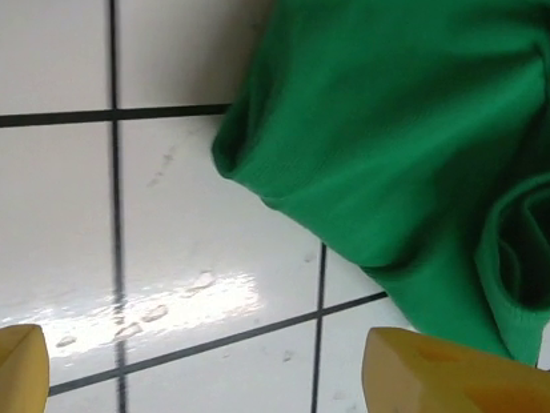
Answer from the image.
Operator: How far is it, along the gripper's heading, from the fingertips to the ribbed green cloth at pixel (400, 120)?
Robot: about 13.1 cm
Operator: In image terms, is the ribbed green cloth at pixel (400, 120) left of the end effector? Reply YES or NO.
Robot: NO
